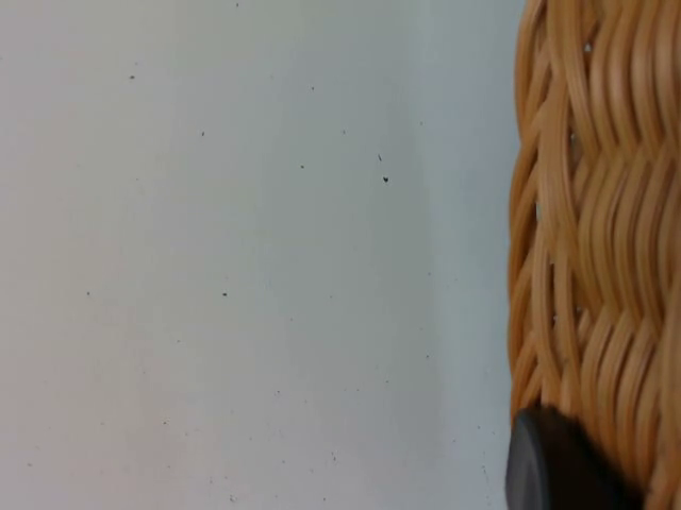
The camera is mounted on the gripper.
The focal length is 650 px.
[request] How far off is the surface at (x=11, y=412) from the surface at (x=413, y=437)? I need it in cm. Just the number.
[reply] 16.8
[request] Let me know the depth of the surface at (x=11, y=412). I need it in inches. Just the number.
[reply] 8.8
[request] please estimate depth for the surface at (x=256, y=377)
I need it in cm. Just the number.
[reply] 26.7
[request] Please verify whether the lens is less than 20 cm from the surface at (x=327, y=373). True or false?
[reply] false
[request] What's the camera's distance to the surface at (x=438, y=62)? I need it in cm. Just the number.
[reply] 32.1
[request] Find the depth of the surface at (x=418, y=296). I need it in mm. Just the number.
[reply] 309
